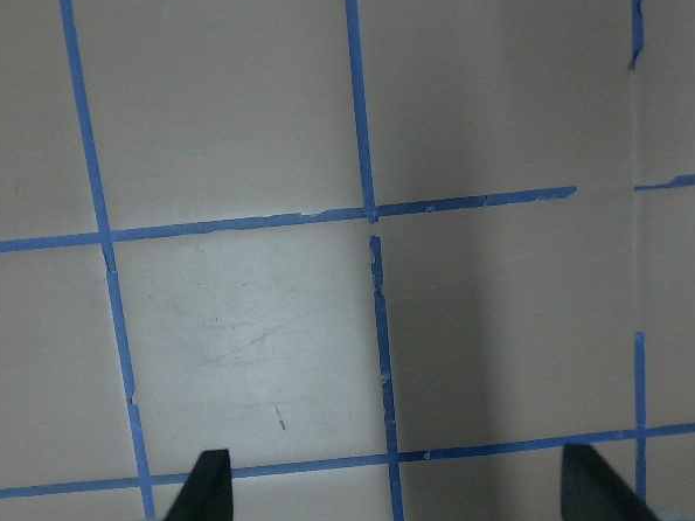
Measure the spot at 540,391 to the spot at 676,290, straight line.
A) 7 cm
B) 16 cm
=> B
Depth to the spot at 98,110, please.
A) 423 cm
B) 204 cm
C) 47 cm
D) 98 cm
=> C
Can you tell how far the spot at 676,290 is from the camera?
A) 50 cm
B) 29 cm
=> A
